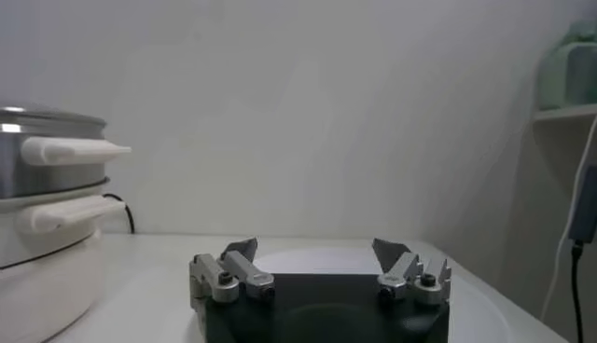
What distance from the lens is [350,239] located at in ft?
2.25

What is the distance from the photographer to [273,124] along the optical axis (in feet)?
2.14

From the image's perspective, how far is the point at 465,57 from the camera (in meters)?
0.66

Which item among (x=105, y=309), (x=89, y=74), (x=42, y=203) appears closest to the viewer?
(x=42, y=203)

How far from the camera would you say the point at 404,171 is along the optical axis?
682 millimetres

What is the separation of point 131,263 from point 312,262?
0.976ft

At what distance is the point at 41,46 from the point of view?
619mm

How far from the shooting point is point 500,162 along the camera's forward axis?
696 mm

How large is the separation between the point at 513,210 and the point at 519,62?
13.17 inches

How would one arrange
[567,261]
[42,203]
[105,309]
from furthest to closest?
[567,261]
[105,309]
[42,203]

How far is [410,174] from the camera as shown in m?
0.68

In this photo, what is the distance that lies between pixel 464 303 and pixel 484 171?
42.5cm

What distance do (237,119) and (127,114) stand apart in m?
0.23

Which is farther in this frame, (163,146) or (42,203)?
(163,146)

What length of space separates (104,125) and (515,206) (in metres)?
0.83

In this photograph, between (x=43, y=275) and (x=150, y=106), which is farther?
(x=150, y=106)

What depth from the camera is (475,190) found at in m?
0.70

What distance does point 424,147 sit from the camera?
0.68 m

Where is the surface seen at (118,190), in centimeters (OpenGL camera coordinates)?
(-39.3, -3.8, -65.1)

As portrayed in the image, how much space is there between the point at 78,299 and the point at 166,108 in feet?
1.36

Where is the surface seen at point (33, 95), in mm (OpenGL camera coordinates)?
(-558, 160, -628)

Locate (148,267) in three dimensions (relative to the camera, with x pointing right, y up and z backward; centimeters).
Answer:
(-24.8, -15.2, -49.0)
